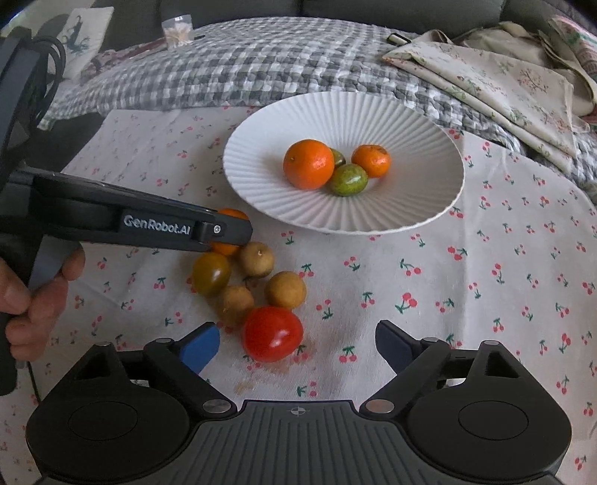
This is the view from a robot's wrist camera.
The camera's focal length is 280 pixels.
Depth reading at pixel x=332, y=74?
0.305 metres.

Report the depth value at the cherry-print cloth at x=503, y=298.
0.175 metres.

Depth ordering question: the white ribbed plate at x=429, y=209 in front of the red tomato at x=272, y=333 relative to the camera?
Nope.

What's the range from the camera to pixel x=113, y=228?
0.088 metres.

From where the camera sits, does pixel x=213, y=192 lie nearer than pixel x=238, y=316?
Nope.

What's the camera's distance to pixel x=365, y=83?
0.296 metres.

Camera-to-pixel x=83, y=294 range?
0.204 metres.

